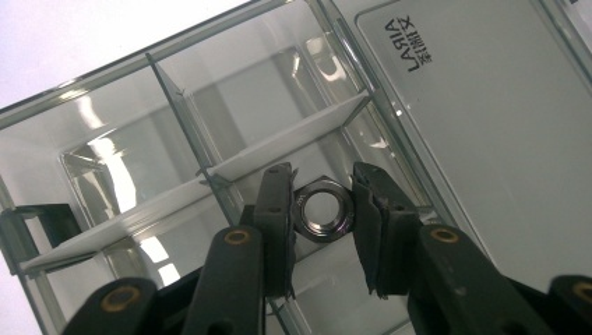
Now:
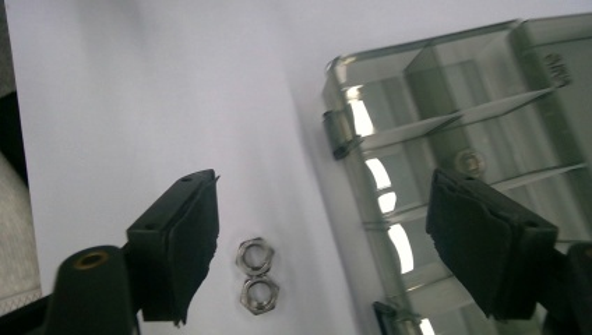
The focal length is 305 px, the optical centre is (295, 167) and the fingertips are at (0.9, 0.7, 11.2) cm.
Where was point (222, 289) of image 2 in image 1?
out of view
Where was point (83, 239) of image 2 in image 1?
out of view
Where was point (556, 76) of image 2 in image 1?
[407, 52]
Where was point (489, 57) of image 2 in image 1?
[309, 41]
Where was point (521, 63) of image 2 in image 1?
[343, 47]
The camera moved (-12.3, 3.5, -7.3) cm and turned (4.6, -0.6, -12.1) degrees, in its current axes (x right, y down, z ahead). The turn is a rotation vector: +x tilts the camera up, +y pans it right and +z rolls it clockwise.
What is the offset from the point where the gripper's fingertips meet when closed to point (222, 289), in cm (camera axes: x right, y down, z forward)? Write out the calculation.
Match in image 1: out of view, so can't triangulate
Depth ≈ 18.5 cm
Right of the camera = (x - centre x) * depth / focal length = (222 - 295) * 18.5 / 305 = -4.4 cm
Down from the camera = (y - centre y) * depth / focal length = (289 - 167) * 18.5 / 305 = 7.4 cm
From the fingertips = (right, down, depth) - fingertips = (-4.4, 7.4, 18.5) - (0.9, 0.7, 11.2) = (-5.3, 6.7, 7.3) cm
Is that point where the fingertips would close? no
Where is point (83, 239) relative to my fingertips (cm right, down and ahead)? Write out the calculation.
Match in image 1: out of view, so can't triangulate
Depth ≈ 18.1 cm
Right of the camera ≈ -12.8 cm
Down from the camera ≈ 4.3 cm
From the fingertips = (right, down, depth) - fingertips = (-12.8, 4.3, 18.1) - (0.9, 0.7, 11.2) = (-13.7, 3.6, 6.9) cm
Is that point where the fingertips would close? no
